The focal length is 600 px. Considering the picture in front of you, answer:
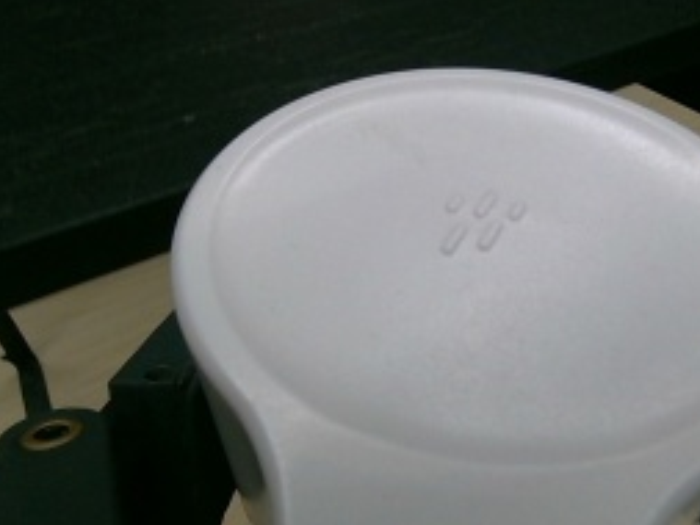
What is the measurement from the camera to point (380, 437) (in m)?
0.06

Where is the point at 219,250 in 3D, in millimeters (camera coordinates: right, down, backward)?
(-16, -2, -78)

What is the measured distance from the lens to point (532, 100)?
94 millimetres

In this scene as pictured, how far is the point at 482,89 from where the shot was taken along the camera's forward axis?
0.10 meters

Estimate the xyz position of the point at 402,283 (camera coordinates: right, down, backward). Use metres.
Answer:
(0.007, 0.003, -0.075)

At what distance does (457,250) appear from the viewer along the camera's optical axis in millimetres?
78

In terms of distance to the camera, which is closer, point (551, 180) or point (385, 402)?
point (385, 402)

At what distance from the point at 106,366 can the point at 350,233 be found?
0.33m

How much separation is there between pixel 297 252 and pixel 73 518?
38 mm

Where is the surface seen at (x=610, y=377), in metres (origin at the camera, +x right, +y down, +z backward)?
(0.029, 0.013, -0.066)

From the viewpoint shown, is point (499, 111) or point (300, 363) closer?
point (300, 363)

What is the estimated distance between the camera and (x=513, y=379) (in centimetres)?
6.6

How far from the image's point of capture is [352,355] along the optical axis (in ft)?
0.23

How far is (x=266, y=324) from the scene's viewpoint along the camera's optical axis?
71mm

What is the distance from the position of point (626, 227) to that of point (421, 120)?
0.04 metres

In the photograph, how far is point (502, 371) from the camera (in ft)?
0.22

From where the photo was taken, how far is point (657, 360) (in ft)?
0.22

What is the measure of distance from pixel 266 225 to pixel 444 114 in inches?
1.34

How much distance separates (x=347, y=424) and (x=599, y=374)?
0.095ft
